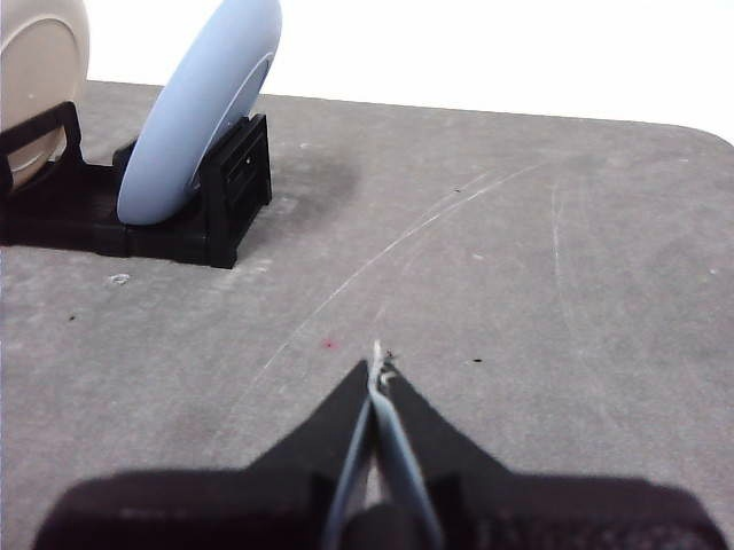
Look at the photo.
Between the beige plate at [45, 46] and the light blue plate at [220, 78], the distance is seven inches.
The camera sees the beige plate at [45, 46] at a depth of fourteen inches.
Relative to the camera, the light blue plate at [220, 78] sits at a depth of twelve inches.
